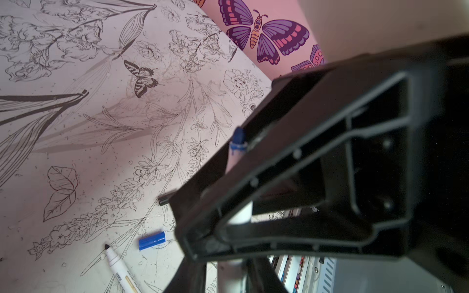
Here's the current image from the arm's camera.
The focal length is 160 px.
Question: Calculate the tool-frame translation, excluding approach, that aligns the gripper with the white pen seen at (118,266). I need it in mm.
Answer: The in-plane displacement from the gripper axis to the white pen seen at (118,266) amounts to 130 mm left and 131 mm down.

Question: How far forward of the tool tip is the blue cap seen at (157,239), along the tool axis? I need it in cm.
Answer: The approach depth from the fingertips to the blue cap seen at (157,239) is about 9.1 cm.

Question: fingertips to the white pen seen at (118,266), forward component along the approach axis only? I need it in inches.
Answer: The approach-axis offset between the TCP and the white pen seen at (118,266) is 2.3 in.

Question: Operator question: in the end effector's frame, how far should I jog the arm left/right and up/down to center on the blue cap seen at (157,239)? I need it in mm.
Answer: To center the blue cap seen at (157,239) on the tool axis, the gripper moves 94 mm left and 131 mm down.

